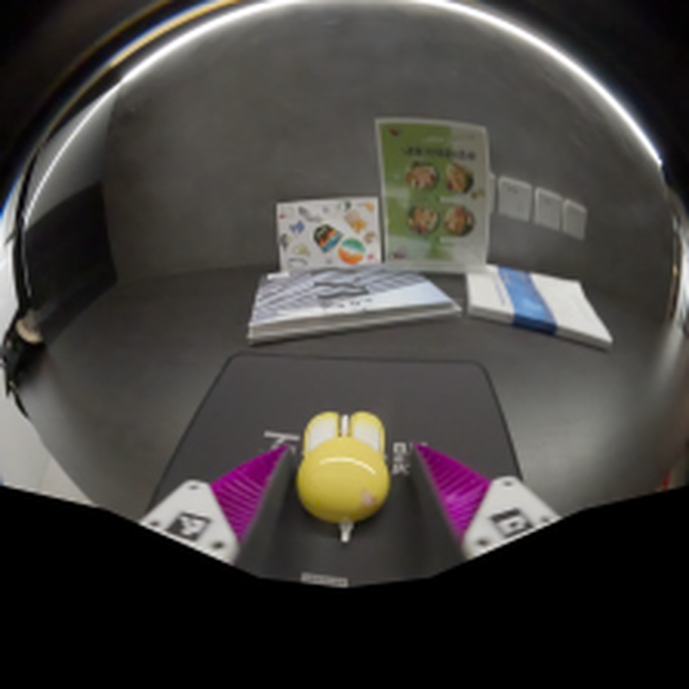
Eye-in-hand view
Can you tell how far the dark grey mouse mat at pixel 339,386 is from the camera in cm? Answer: 26.7cm
Can you tell how far the yellow mouse at pixel 342,465 is from the camera in cm? Answer: 14.0cm
Can you tell how far the picture leaflet at pixel 327,232 is from the camera in cm? Answer: 52.1cm
Can you tell how far the upright green card at pixel 435,186 is from the camera in cm? Answer: 41.3cm
Can you tell how far the spot at 484,349 is from the camera in cm? Answer: 31.5cm
Can you tell how far the spot at 453,315 is from the camera in cm? Answer: 37.8cm
Could you estimate how far the spot at 226,259 is from the camera in cm? Answer: 61.7cm
